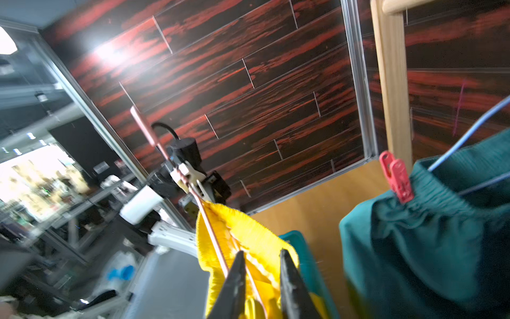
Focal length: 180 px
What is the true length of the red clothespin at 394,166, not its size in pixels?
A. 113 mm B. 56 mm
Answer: B. 56 mm
